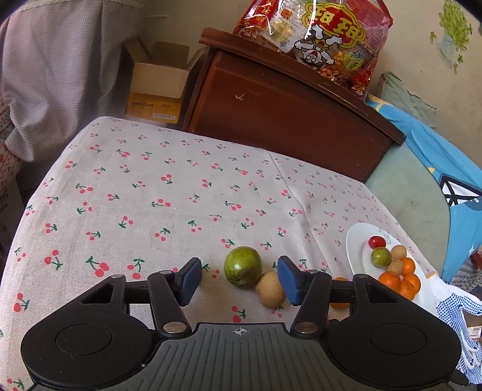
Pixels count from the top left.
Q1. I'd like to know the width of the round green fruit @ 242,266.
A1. 2.9 cm

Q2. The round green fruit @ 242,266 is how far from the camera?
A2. 15.6 cm

